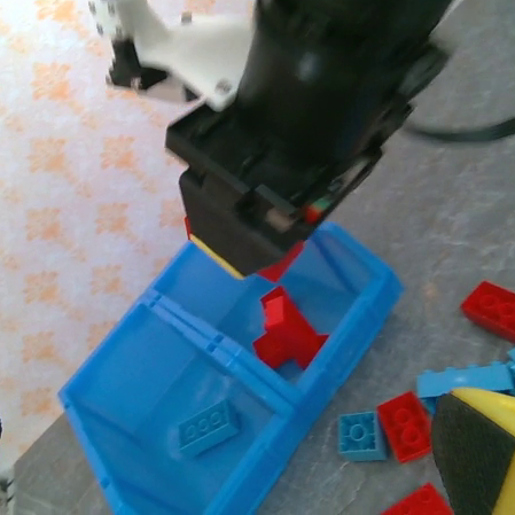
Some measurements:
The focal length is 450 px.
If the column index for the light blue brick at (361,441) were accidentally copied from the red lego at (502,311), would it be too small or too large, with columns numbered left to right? too large
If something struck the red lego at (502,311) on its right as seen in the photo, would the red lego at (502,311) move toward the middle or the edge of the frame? the middle
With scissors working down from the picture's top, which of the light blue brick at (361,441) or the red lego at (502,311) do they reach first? the red lego
